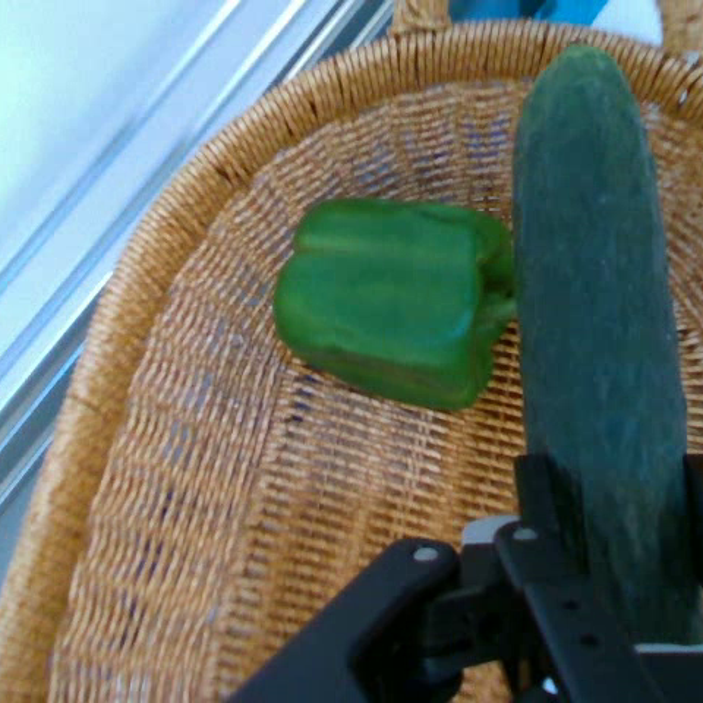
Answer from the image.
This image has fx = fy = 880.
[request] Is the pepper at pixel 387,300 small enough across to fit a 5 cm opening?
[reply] No
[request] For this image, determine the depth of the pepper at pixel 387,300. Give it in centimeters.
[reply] 29.7
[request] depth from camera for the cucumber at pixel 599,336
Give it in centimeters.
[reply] 17.4
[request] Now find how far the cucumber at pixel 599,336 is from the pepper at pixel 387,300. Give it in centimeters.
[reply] 13.4
